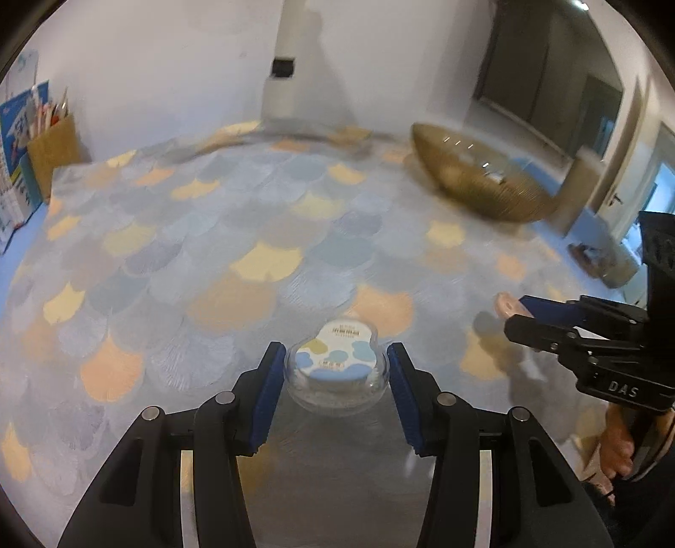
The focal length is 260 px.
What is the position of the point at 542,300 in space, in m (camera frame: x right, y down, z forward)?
(0.158, 0.019, 0.155)

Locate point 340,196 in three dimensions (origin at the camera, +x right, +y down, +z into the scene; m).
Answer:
(0.004, -0.085, 0.279)

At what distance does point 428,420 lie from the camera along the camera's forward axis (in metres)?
0.069

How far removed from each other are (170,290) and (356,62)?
44.6cm

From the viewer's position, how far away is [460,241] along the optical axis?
266 mm

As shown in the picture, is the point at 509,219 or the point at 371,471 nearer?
the point at 371,471

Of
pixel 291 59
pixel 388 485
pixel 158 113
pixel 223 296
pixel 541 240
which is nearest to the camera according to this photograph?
pixel 388 485

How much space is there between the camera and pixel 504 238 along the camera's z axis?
30.0 cm

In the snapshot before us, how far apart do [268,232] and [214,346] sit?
11.2 centimetres

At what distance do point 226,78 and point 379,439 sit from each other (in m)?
0.475

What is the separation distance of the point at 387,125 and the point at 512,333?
1.515 ft

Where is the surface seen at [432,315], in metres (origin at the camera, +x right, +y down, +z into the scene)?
(0.072, 0.031, 0.187)

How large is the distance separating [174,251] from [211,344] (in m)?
0.095

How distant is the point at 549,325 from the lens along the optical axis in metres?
0.120

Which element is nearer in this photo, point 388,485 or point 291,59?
point 388,485

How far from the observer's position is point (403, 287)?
7.95 inches

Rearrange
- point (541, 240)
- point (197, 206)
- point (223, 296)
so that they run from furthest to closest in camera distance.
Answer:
point (541, 240) > point (197, 206) > point (223, 296)

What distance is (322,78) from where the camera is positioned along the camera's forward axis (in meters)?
0.349

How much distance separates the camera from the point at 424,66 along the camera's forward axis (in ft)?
1.210

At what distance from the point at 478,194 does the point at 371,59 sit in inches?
12.12

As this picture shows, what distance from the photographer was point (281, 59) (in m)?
0.254

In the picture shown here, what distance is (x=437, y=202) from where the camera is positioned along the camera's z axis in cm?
32.2
